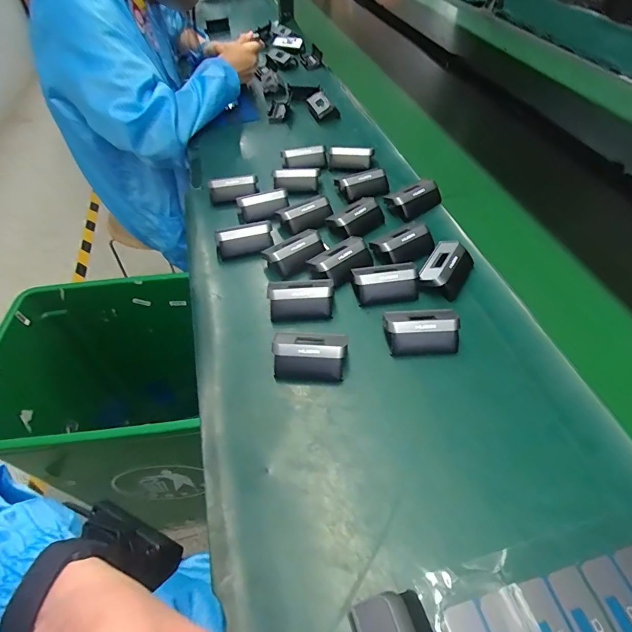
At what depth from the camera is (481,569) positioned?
0.287m

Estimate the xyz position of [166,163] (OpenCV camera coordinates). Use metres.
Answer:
(-0.284, -0.290, 0.763)

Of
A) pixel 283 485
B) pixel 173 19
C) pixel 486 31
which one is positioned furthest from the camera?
pixel 486 31

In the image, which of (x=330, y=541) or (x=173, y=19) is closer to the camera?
(x=330, y=541)

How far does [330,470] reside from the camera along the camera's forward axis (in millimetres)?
338

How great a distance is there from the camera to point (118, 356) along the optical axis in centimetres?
86.8

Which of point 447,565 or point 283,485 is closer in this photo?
point 447,565

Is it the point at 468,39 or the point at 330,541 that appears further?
the point at 468,39

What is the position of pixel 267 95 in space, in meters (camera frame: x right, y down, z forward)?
(-0.103, -0.472, 0.857)

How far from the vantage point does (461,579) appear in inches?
11.17

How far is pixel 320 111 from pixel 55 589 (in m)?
0.783

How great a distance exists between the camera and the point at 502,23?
133.4 centimetres

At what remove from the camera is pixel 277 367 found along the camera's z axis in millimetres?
394

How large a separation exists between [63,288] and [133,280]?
0.126 meters

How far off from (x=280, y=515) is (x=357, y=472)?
7.1cm

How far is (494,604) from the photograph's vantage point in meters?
0.274

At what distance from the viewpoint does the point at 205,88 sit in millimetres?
735

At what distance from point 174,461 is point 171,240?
1.600 feet

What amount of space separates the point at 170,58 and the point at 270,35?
0.304m

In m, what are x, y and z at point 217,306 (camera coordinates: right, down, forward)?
(-0.113, -0.011, 0.460)

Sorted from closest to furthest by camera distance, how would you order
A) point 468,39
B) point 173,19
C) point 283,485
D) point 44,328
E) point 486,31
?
point 283,485
point 44,328
point 173,19
point 486,31
point 468,39

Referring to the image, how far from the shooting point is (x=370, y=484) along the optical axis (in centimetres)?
33.0

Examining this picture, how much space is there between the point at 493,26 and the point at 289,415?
1.602m
